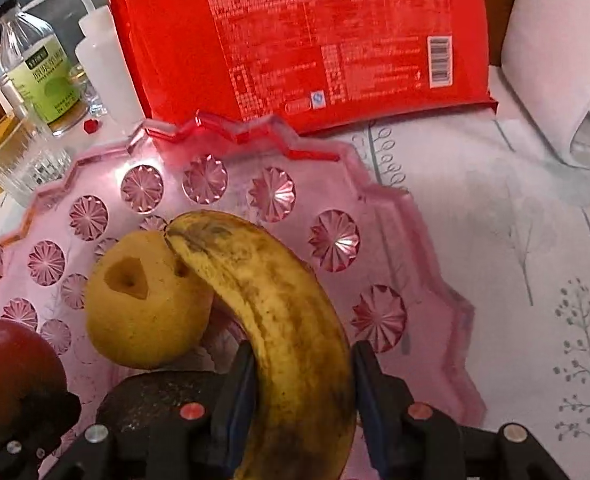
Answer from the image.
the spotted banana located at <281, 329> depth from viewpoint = 10 cm
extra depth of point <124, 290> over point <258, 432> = 5 cm
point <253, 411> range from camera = 9 cm
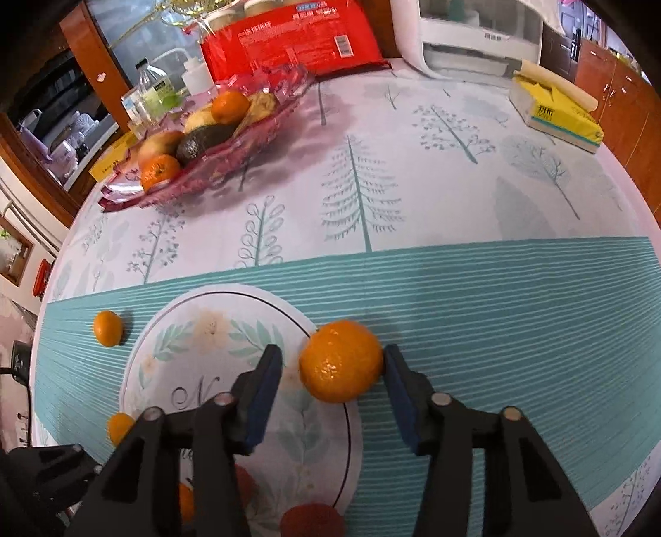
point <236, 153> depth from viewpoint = 16 cm
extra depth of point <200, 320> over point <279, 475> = 5 cm
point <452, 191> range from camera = 18 cm
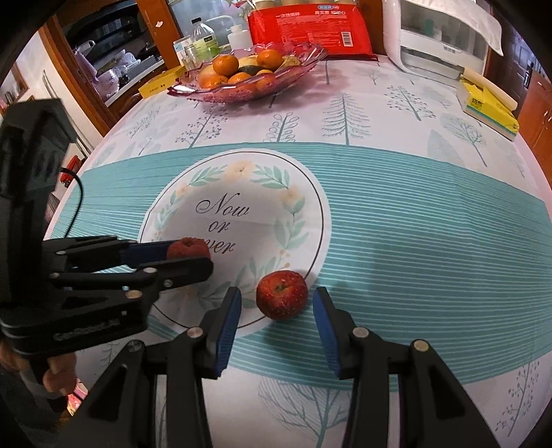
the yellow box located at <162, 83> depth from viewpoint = 46 cm
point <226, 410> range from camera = 12 cm
